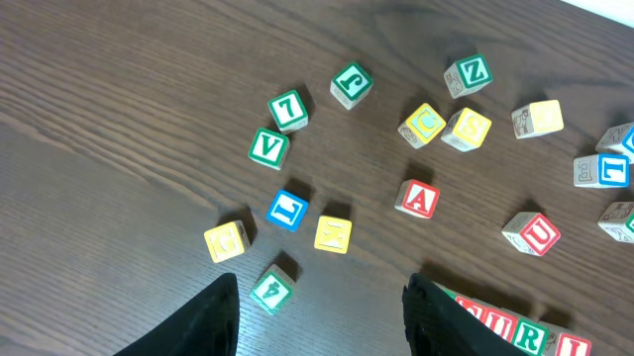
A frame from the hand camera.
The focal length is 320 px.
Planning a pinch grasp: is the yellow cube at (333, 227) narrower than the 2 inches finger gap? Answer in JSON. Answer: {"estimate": true}
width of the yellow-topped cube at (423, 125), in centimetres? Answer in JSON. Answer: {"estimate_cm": 3.8}
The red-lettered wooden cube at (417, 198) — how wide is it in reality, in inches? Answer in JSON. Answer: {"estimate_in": 1.3}
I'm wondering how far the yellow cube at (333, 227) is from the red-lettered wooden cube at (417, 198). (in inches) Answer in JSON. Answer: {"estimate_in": 3.3}
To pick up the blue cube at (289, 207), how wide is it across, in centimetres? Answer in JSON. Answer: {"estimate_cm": 3.0}
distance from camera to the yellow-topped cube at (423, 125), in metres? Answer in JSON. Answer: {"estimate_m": 0.305}
